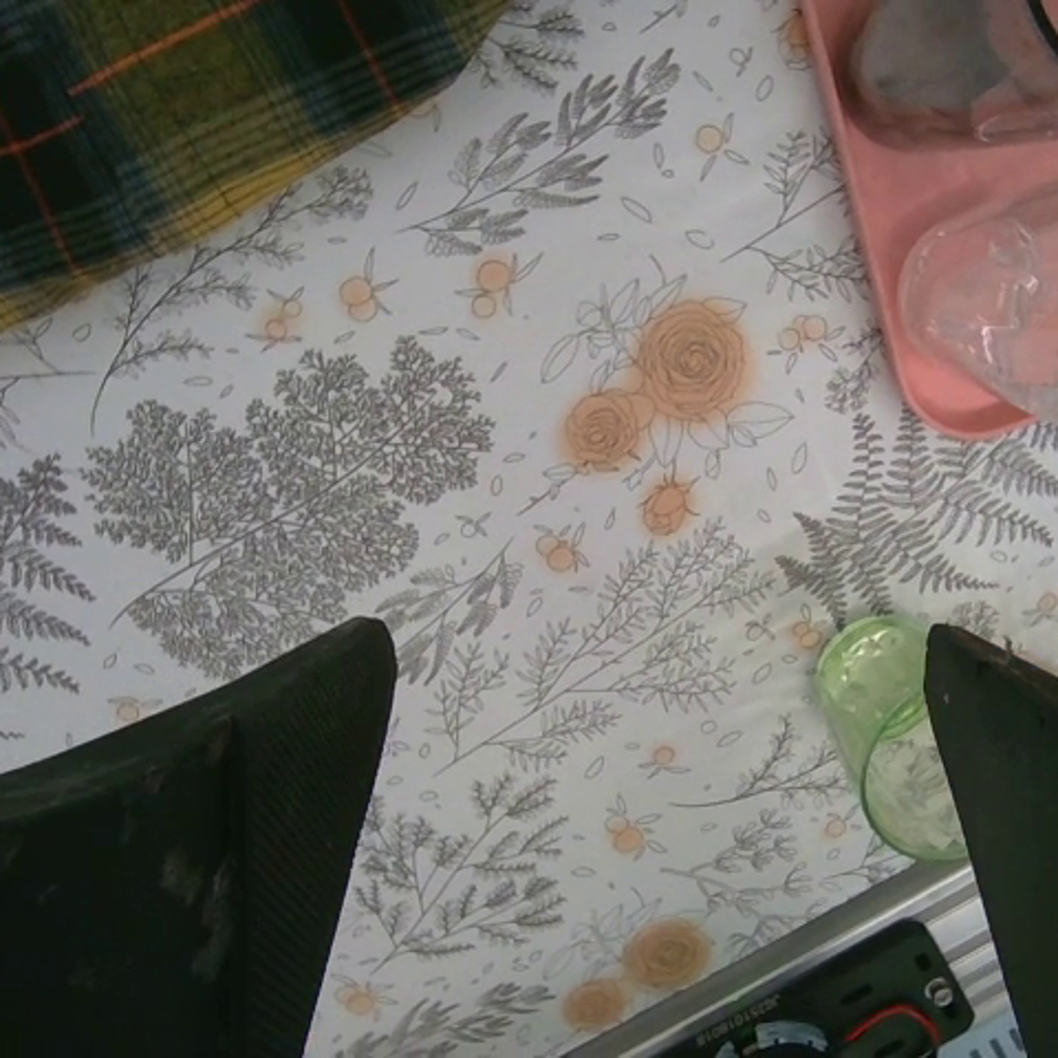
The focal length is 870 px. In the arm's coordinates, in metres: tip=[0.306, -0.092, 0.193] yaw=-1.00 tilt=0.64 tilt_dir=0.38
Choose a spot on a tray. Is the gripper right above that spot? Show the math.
Tray: at (878, 186)
Going straight down, the gripper lands at: (594, 464)
Gap right in the picture ≈ 0.104 m
Gap up in the picture ≈ 0.099 m
Picture right, in the arm's axes = (cos(yaw), sin(yaw)) = (cos(-1.00), sin(-1.00)) = (0.540, -0.841)
Picture up, in the arm's axes = (-sin(yaw), cos(yaw)) = (0.841, 0.540)
Move = gap right × picture right + gap up × picture up = 0.104 × (0.540, -0.841) + 0.099 × (0.841, 0.540) = (0.139, -0.034) m
Target = tip + move = (0.306, -0.092) + (0.139, -0.034) = (0.445, -0.126) m
Distance to move = √(0.139² + (-0.034)²) = 0.143 m
Lined up (within 0.02 m)? 0.143 ≥ 0.02, so no
